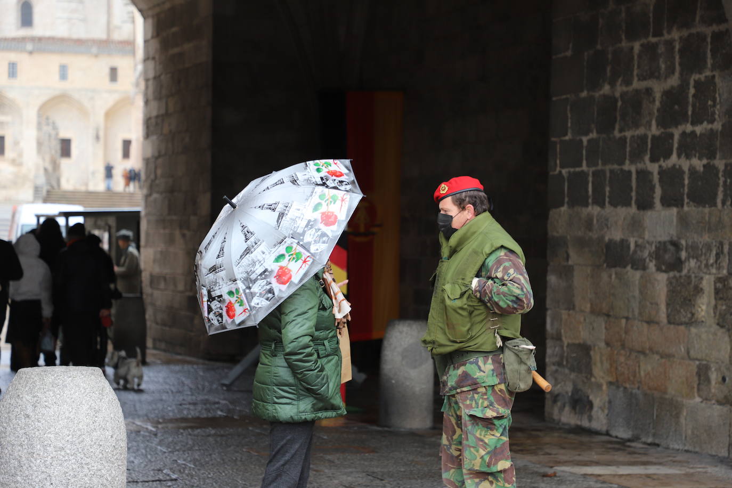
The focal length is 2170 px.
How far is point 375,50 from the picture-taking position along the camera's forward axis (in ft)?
90.7

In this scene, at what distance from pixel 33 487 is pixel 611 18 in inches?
348

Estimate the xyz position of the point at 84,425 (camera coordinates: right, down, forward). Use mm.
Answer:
(-1080, 697, 8359)

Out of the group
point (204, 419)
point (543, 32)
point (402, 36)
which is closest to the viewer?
point (204, 419)

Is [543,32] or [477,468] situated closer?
[477,468]

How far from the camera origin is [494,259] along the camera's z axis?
8.89 m

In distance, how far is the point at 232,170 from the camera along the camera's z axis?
27437 mm

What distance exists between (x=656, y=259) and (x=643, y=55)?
4.82ft

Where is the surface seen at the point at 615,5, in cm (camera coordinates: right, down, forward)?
(183, -175, 1598)

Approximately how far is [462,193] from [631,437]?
6.81m

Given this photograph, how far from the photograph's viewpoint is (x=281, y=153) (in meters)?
28.0

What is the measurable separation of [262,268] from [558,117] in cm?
892

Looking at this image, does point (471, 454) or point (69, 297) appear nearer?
point (471, 454)

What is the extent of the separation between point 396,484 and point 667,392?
3.43m

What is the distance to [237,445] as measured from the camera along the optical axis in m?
14.7

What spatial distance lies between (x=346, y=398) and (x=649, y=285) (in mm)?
5433

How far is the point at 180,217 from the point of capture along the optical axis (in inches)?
1147

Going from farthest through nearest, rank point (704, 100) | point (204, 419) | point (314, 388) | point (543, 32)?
point (543, 32) > point (204, 419) > point (704, 100) > point (314, 388)

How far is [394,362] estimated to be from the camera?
53.4 ft

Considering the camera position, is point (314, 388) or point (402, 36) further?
point (402, 36)

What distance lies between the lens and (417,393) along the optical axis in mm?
16234

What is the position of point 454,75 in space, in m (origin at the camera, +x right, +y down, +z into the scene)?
(1.03, -1.95, 25.16)

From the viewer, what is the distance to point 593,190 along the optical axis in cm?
1636
